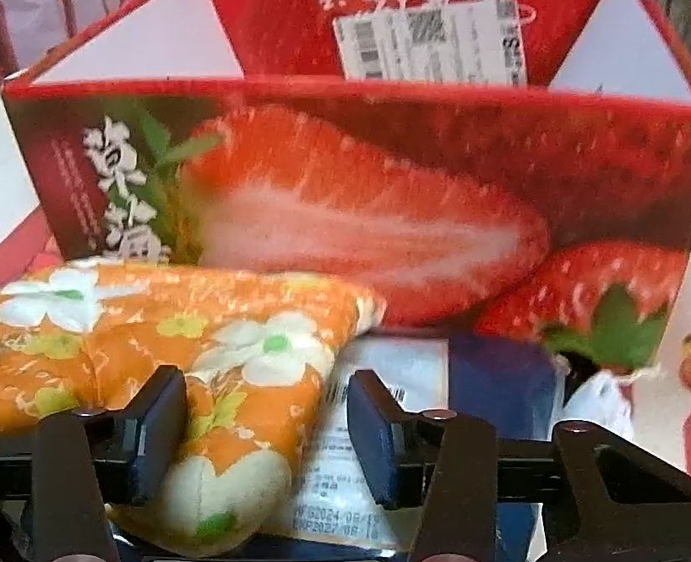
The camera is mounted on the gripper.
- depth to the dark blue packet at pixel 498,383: 0.262m
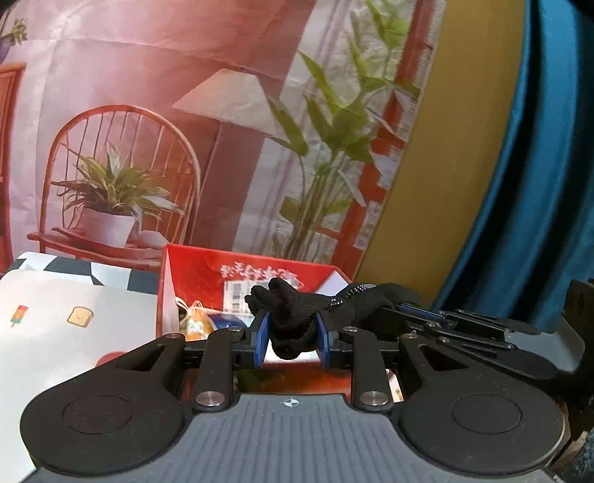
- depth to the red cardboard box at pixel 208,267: 0.424m
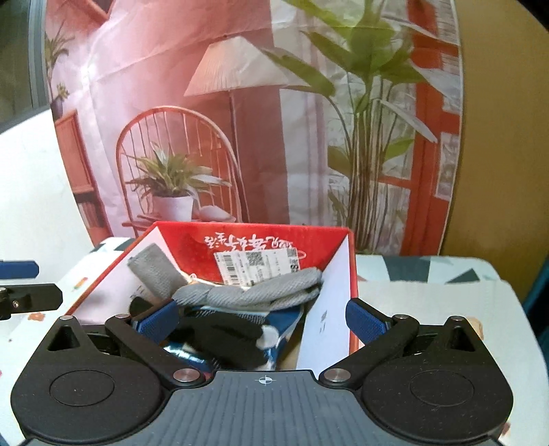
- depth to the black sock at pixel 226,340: 0.264m
